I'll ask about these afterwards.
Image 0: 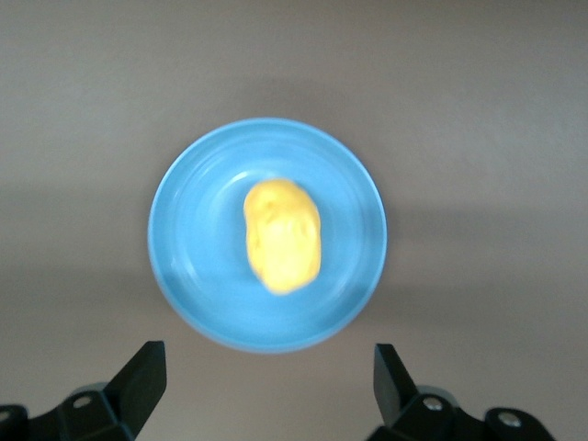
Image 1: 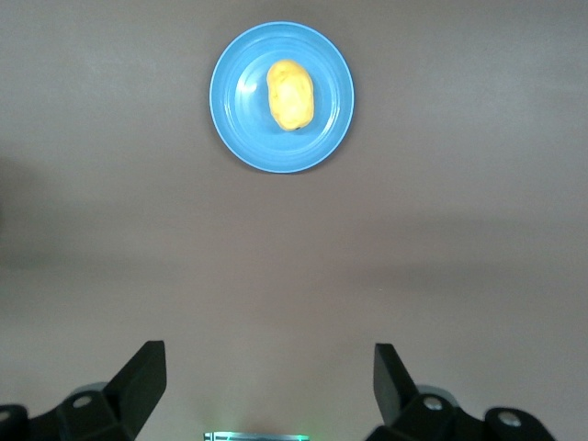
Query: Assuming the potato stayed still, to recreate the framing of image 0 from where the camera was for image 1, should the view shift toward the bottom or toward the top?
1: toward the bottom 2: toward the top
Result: 2: toward the top
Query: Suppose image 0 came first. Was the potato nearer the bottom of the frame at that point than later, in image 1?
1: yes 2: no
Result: 1: yes
